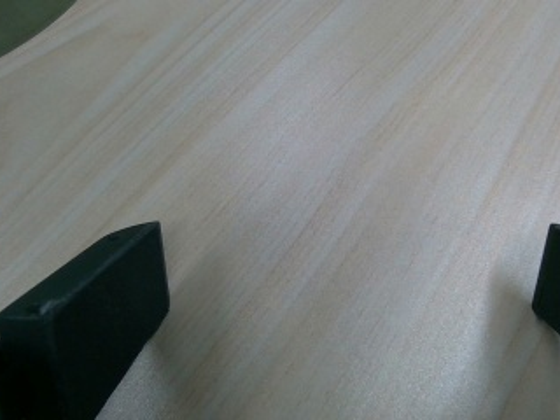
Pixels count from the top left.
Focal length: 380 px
Checking: how far is point (410, 338) from my camera right now? Round it.
4 in
How far off is point (186, 359) from point (371, 273)? Round it.
2 in
Could you estimate how far point (371, 273) is from the camera? Round it.
4 in
Estimate, in the real 3D scene, the distance from point (191, 207) to point (410, 338). Round it.
3 in
How far does the camera sit from point (186, 359)? Round it.
4 in
Estimate the distance from the camera to point (191, 207). Round it.
4 in
In this picture, how far from the camera is point (392, 121)? Round it.
5 in
How far off is point (352, 244) from whoever took this picture? Round it.
4 in
